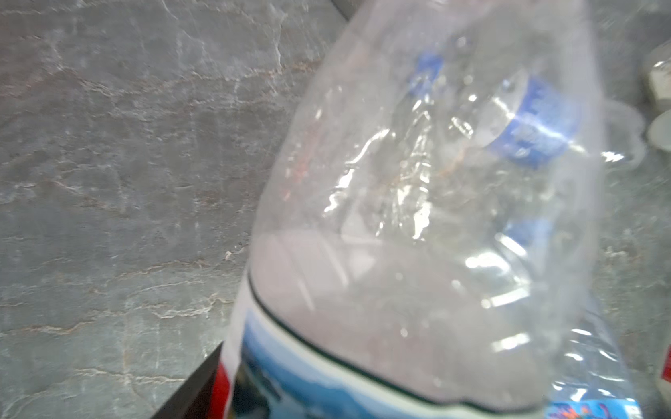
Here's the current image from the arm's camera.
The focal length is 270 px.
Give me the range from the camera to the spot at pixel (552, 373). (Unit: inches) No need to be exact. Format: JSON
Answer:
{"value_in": 7}
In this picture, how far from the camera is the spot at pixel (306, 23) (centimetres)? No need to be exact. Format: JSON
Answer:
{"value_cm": 21}
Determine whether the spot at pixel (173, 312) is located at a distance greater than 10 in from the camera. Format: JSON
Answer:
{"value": false}
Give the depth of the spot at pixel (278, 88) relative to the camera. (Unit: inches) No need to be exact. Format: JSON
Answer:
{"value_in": 8}
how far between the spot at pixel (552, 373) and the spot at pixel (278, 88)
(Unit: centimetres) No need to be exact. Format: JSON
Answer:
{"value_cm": 26}
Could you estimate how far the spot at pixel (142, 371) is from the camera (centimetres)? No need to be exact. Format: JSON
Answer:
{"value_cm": 18}
